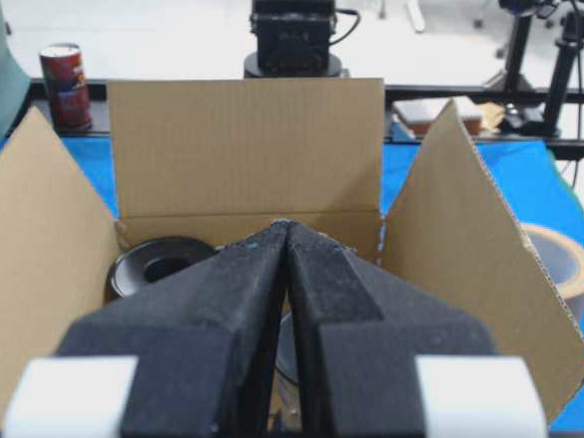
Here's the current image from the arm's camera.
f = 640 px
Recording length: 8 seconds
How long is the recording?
8 seconds
depth check: the spot at (184, 384) vs the box near (242, 149), which is farther
Answer in JSON.
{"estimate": "box near (242, 149)"}
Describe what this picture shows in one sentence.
A dark gripper with white-tipped sides reaches over an open cardboard box holding round objects, with a blue surface around it and various items behind.
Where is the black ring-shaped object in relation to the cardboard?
It is inside the open cardboard box.
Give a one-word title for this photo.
Unpacking
Out of the spot at (222, 134) and the spot at (358, 340), which one is the farther away? Answer in JSON.
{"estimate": "spot at (222, 134)"}
